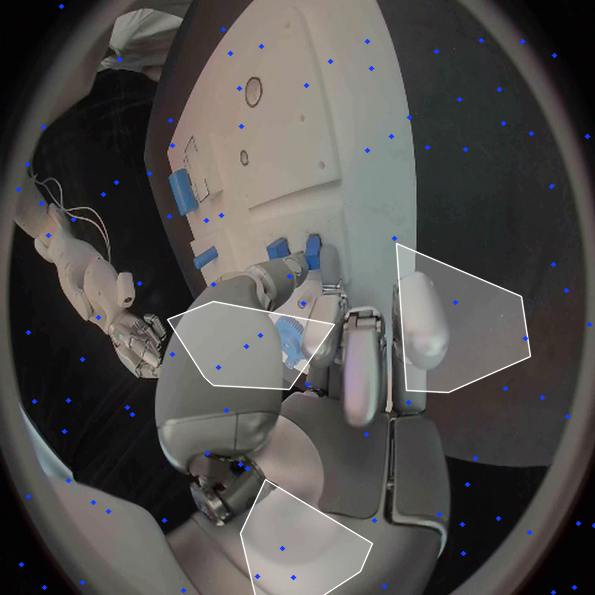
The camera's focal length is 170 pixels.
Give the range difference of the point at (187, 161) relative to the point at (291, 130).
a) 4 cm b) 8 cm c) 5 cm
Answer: b
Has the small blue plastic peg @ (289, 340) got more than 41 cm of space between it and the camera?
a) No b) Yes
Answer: a
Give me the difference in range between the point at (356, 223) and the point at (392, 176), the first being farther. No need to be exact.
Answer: 3 cm
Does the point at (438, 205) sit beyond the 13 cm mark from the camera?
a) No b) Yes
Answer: a
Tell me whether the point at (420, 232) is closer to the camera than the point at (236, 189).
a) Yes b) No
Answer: a
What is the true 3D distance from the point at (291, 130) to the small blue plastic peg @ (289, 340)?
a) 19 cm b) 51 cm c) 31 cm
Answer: a
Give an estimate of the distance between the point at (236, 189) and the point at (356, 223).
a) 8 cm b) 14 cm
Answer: b
